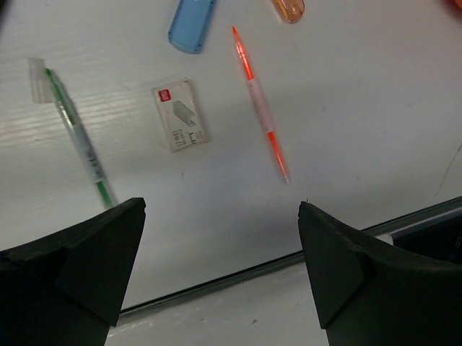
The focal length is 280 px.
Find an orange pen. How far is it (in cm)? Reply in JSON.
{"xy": [260, 104], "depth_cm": 25.2}
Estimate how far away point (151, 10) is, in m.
0.221
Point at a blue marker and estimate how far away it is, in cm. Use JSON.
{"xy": [193, 16], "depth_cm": 21.7}
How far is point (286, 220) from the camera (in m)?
0.283
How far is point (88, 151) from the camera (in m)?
0.229
